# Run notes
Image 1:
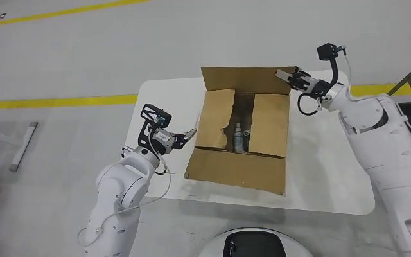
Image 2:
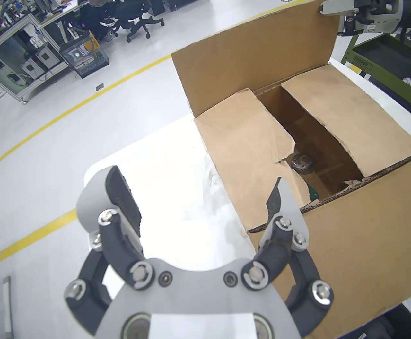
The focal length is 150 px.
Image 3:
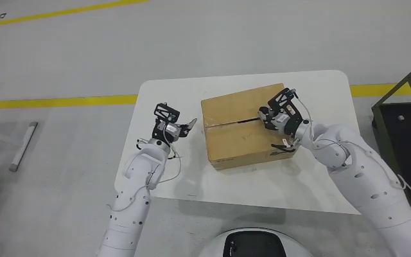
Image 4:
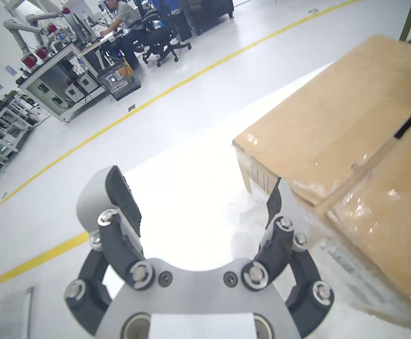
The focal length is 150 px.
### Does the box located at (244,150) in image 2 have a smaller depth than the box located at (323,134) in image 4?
Nope

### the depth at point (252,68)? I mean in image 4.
1670 mm

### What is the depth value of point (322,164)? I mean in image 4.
146 mm

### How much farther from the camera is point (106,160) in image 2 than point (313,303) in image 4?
478 mm

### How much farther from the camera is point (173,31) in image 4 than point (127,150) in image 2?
1845 mm

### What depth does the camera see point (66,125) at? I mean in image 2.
1747 mm

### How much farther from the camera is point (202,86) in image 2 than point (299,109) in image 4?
79 mm

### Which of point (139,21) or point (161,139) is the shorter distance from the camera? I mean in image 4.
Point (161,139)

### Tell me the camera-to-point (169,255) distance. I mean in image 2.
364 mm

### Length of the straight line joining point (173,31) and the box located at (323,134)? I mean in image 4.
3201 mm

